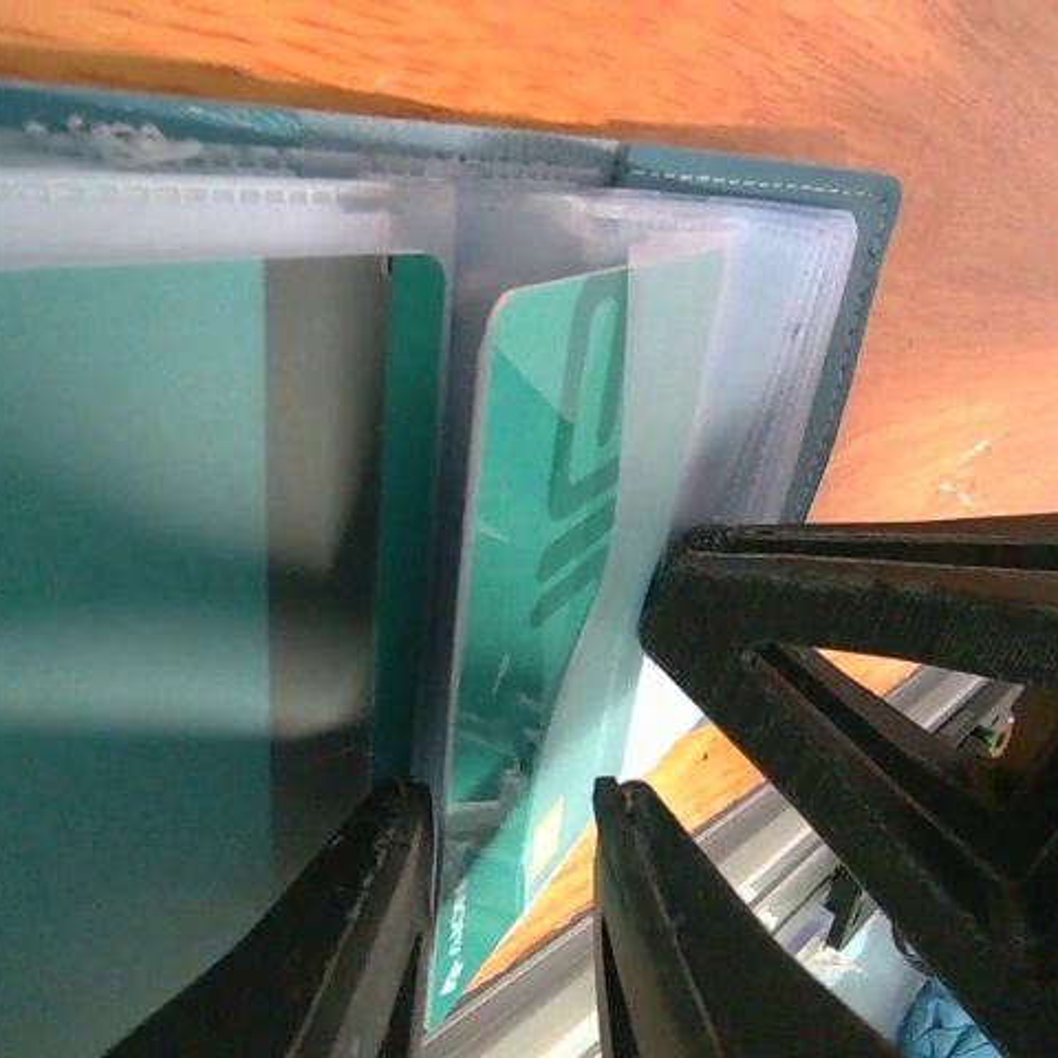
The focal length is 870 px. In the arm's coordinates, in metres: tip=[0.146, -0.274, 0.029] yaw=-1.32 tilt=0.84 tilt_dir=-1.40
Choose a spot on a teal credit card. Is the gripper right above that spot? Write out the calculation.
Teal credit card: pixel (111, 494)
Spot straight below the gripper: (469, 795)
Offset right in the image ~ -0.026 m
Offset up in the image ~ 0.045 m
Image right, in the arm's axes = (cos(yaw), sin(yaw)) = (cos(-1.32), sin(-1.32)) = (0.248, -0.969)
Image up, in the arm's axes = (-sin(yaw), cos(yaw)) = (0.969, 0.248)
Move = offset right * image right + offset up * image up = -0.026 * (0.248, -0.969) + 0.045 * (0.969, 0.248) = (0.037, 0.036) m
New position = tip + move = (0.146, -0.274) + (0.037, 0.036) = (0.183, -0.238) m
Length of the move = sqrt(0.037**2 + 0.036**2) = 0.052 m
Lined up (within 0.02 m)? 0.052 >= 0.02, so no
